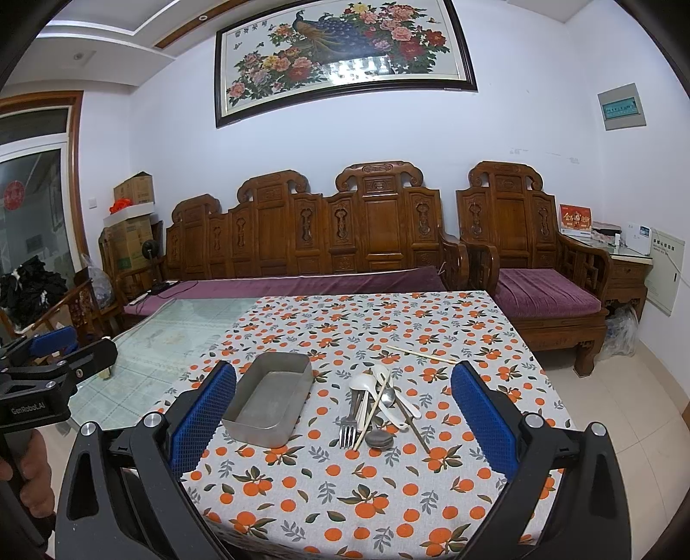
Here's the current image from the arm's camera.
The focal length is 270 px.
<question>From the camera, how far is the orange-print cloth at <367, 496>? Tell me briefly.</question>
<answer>27.8cm.</answer>
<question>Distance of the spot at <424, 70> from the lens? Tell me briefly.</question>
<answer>I'd say 116.6cm.</answer>
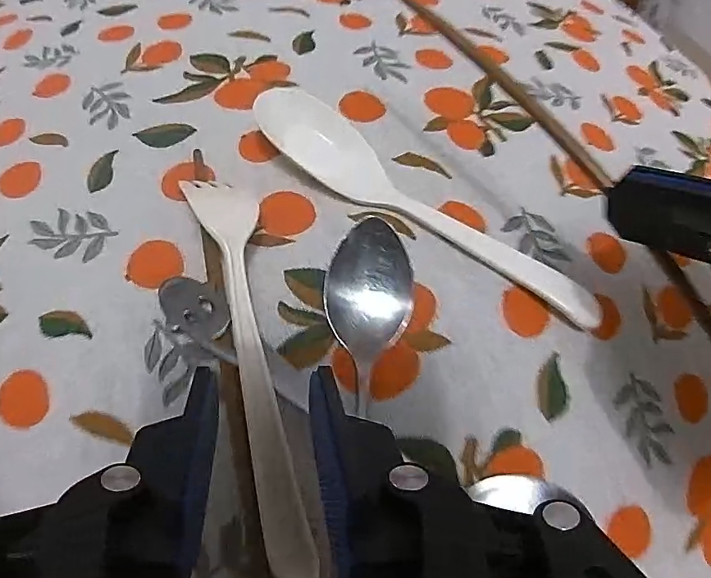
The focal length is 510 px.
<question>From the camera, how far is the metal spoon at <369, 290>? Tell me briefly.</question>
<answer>15.6cm.</answer>
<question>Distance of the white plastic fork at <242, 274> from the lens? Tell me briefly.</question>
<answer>I'd say 16.3cm.</answer>
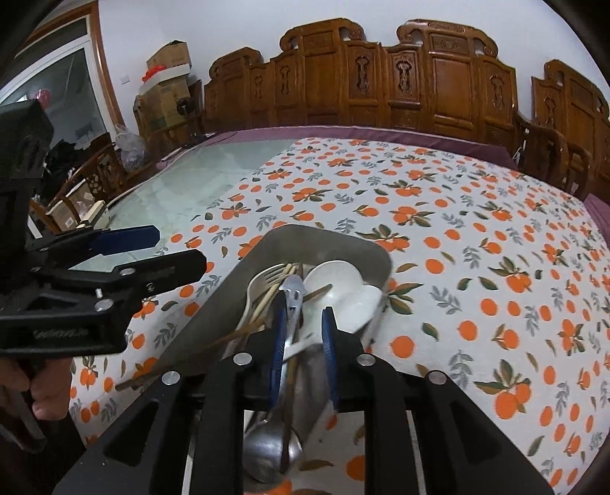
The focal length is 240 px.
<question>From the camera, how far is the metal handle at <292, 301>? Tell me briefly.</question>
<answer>17.4cm.</answer>
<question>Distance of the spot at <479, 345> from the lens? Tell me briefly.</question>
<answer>I'd say 15.5cm.</answer>
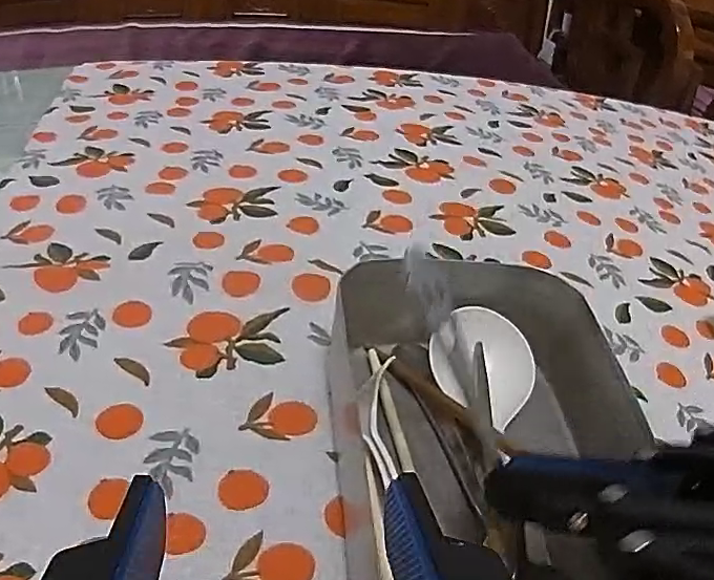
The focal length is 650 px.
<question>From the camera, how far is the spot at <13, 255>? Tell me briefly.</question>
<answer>35.7cm.</answer>
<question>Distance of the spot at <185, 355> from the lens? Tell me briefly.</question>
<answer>I'd say 31.2cm.</answer>
